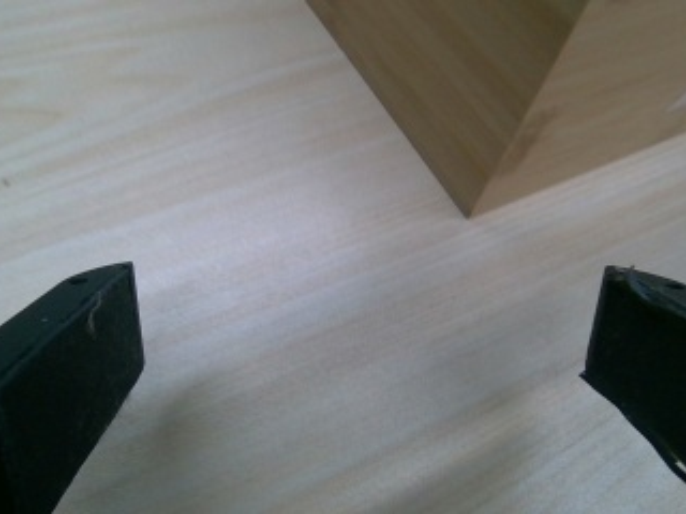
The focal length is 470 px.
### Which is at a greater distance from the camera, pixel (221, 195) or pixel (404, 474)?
Pixel (221, 195).

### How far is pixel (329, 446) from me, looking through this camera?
~10.0 cm.

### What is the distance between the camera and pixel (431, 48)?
~12.0 cm.

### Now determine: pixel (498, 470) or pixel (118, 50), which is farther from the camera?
Pixel (118, 50).

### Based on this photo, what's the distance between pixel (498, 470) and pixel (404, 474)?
~2.0 cm.

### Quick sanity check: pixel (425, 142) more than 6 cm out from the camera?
Yes.

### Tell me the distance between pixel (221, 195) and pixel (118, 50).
~7.7 cm.

